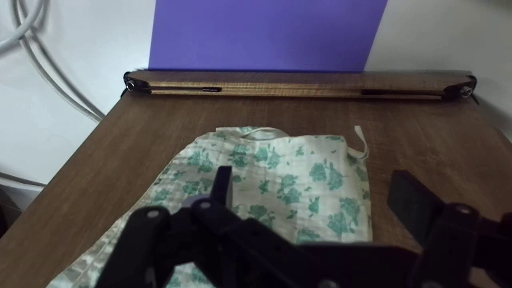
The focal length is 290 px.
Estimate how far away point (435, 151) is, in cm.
25.8
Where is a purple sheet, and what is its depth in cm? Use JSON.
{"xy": [267, 35], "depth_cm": 35.0}
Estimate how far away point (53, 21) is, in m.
0.371
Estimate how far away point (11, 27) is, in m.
0.376
